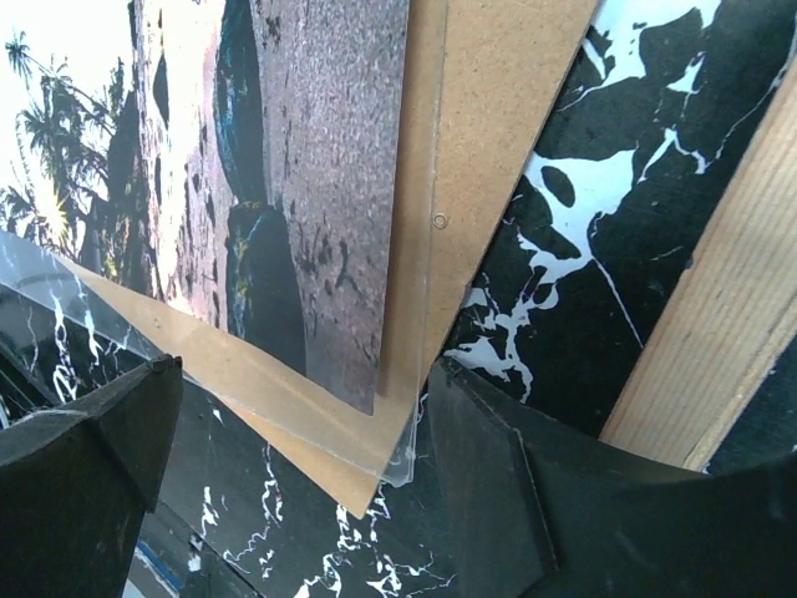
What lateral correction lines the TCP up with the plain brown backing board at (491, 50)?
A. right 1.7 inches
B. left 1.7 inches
A. right 1.7 inches
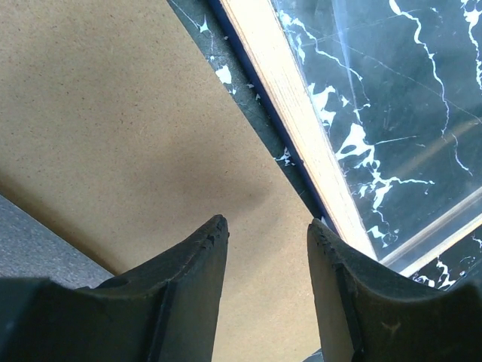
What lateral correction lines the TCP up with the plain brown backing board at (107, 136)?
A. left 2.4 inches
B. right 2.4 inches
A. left 2.4 inches
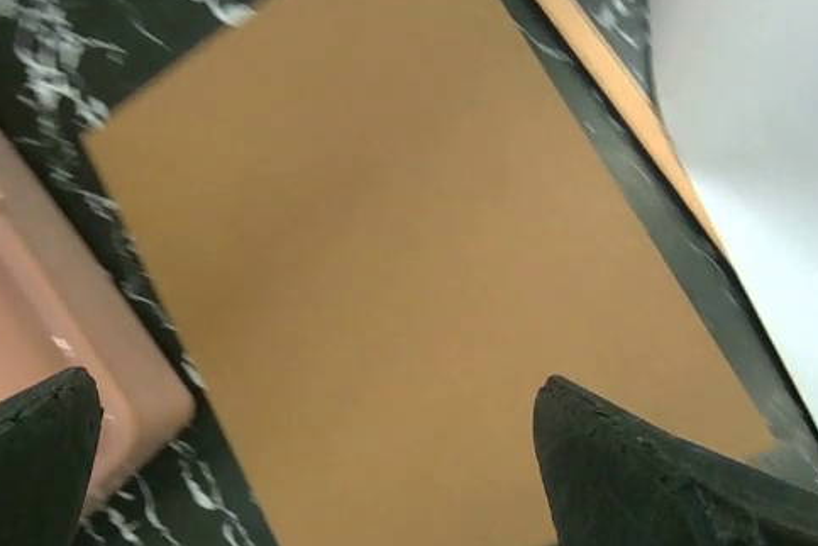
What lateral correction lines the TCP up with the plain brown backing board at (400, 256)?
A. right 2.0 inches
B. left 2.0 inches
A. right 2.0 inches
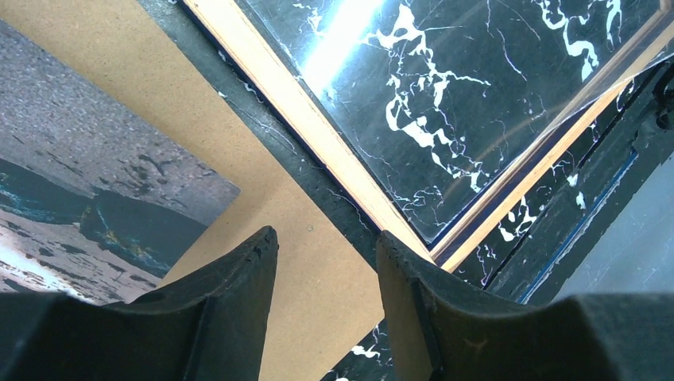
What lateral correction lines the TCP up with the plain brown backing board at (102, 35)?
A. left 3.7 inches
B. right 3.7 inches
A. left 3.7 inches
